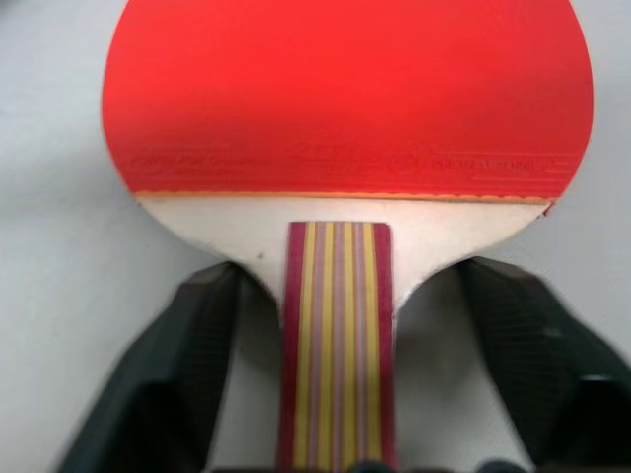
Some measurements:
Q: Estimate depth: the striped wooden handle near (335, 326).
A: The camera is 78 millimetres from the striped wooden handle near (335, 326).
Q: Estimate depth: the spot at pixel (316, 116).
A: The camera is 100 millimetres from the spot at pixel (316, 116).
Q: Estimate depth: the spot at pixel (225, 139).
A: The camera is 100 millimetres from the spot at pixel (225, 139).
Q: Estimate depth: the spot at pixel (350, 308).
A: The camera is 80 millimetres from the spot at pixel (350, 308).
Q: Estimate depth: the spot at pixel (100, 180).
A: The camera is 117 millimetres from the spot at pixel (100, 180).
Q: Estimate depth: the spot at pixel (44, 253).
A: The camera is 113 millimetres from the spot at pixel (44, 253).
